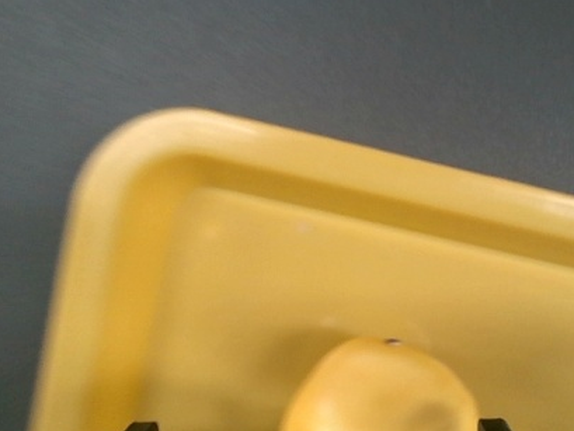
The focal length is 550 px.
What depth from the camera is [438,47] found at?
0.20 meters

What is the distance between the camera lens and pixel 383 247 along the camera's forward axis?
0.667 feet

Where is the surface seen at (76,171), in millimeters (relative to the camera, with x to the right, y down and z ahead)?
(-77, -16, 214)

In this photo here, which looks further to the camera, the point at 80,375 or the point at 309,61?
the point at 309,61

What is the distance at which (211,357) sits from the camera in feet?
0.68

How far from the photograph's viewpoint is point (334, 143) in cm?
18.2

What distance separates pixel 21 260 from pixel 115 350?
0.172 feet

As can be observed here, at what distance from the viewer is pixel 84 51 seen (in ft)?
0.70

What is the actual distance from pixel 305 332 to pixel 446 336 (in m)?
0.05

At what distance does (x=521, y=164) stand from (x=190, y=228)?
0.421ft

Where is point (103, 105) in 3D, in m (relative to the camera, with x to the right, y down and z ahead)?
(-0.067, -0.040, 0.212)

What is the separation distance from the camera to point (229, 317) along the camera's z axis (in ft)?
0.68

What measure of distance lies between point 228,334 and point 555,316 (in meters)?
0.13

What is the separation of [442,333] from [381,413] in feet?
0.17

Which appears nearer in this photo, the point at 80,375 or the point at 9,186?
the point at 80,375

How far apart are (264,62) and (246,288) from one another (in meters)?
0.08

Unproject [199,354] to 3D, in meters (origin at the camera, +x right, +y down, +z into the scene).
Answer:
(-0.032, 0.053, 0.208)

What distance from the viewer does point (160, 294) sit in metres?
0.21

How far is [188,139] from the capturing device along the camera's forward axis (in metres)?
0.19

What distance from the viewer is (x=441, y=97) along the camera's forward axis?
0.20m
